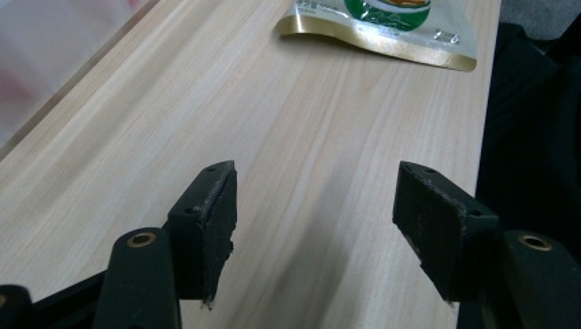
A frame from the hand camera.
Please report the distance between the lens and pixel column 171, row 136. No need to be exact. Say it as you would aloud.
fourteen centimetres
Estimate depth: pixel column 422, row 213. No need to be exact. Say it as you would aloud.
nine centimetres
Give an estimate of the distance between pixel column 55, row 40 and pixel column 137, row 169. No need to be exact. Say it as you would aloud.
six centimetres
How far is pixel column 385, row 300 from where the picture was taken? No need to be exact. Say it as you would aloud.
twelve centimetres
